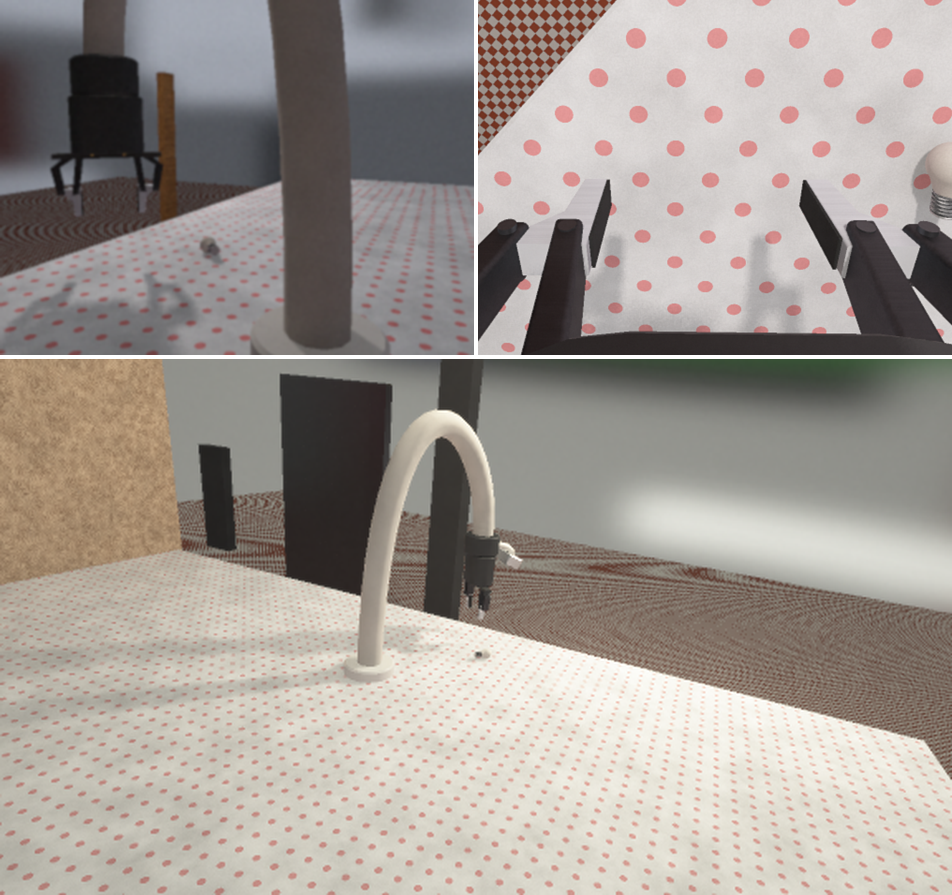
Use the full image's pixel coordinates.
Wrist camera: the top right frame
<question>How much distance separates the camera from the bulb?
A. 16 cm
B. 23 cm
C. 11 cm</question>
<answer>A.</answer>
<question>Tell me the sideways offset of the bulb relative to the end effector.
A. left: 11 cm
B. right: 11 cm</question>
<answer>B.</answer>
